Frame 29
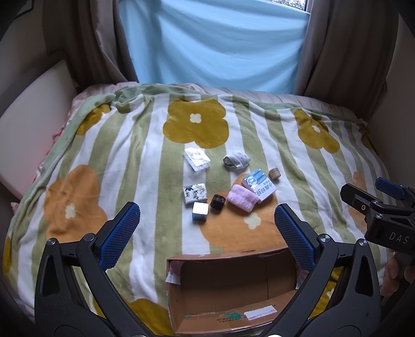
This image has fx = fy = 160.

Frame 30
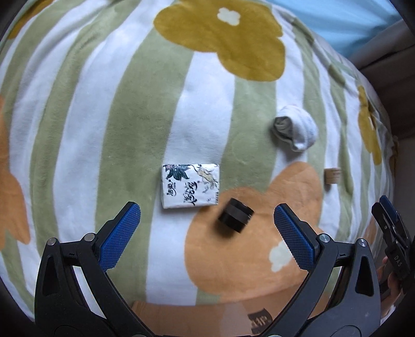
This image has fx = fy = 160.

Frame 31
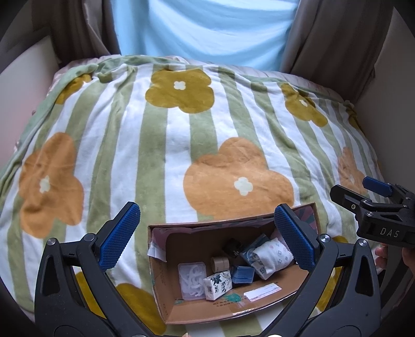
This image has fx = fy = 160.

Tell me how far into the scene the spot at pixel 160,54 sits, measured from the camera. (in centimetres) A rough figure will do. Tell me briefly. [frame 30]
The spot at pixel 160,54 sits 18 cm from the camera.

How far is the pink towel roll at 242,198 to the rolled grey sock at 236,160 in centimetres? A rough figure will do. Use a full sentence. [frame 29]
The segment joining the pink towel roll at 242,198 and the rolled grey sock at 236,160 has a length of 13 cm.

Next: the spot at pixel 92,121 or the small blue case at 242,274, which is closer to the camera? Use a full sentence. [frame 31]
Comparing how far the spot at pixel 92,121 and the small blue case at 242,274 are from the camera, the nearer is the small blue case at 242,274.

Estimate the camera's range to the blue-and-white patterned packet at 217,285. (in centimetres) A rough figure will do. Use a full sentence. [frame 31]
The blue-and-white patterned packet at 217,285 is at a depth of 25 cm.

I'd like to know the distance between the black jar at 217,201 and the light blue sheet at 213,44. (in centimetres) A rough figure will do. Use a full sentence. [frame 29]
The direct distance between the black jar at 217,201 and the light blue sheet at 213,44 works out to 97 cm.

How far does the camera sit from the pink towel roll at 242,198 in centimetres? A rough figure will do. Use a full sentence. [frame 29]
Looking through the camera, the pink towel roll at 242,198 is about 43 cm away.

